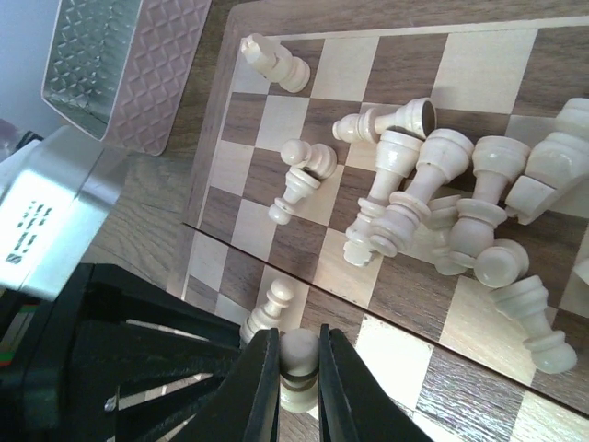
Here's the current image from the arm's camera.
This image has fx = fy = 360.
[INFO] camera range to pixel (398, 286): 146 mm
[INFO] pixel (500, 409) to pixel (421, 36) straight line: 145 mm
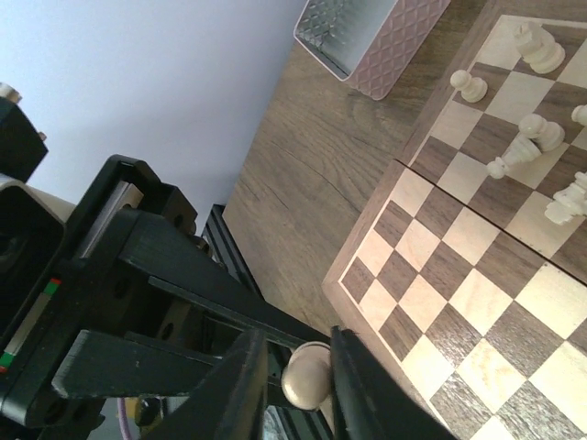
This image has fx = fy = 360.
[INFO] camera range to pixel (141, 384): 105 mm
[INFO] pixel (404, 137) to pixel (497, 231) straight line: 144 mm
